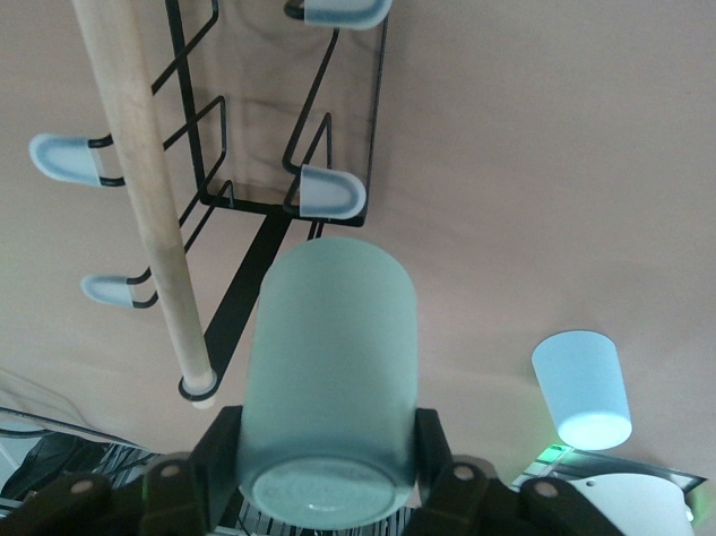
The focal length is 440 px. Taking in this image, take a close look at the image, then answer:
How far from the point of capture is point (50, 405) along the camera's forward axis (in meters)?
0.630

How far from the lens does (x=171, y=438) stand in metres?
0.649

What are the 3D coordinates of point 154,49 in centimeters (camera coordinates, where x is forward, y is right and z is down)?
(28.5, -13.3, -14.3)

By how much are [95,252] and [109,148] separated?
29.4cm

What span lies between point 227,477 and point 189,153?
26.3 cm

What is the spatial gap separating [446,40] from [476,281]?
19.5 cm

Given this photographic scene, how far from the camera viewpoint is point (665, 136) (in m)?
0.278

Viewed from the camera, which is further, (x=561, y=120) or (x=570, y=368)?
(x=570, y=368)

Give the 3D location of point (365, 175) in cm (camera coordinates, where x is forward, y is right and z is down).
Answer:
(32.4, 0.6, -6.8)

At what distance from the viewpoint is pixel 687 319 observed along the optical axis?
0.374 meters

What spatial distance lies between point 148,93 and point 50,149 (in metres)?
0.068

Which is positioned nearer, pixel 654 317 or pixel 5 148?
pixel 5 148

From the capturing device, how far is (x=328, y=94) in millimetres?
290

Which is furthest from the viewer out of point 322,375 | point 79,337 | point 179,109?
point 79,337

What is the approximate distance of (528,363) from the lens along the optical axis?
43.8 centimetres

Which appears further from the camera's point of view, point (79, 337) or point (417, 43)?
point (79, 337)

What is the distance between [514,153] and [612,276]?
0.145m

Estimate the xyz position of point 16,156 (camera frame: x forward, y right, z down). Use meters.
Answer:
(0.353, -0.276, -0.090)

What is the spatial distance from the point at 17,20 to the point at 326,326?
305 mm

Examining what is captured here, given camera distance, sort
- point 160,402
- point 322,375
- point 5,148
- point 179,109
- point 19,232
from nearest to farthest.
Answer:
point 322,375, point 179,109, point 5,148, point 19,232, point 160,402

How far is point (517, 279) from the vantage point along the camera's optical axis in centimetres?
37.0

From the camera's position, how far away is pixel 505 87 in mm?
273

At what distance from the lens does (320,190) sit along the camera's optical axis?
0.163 meters
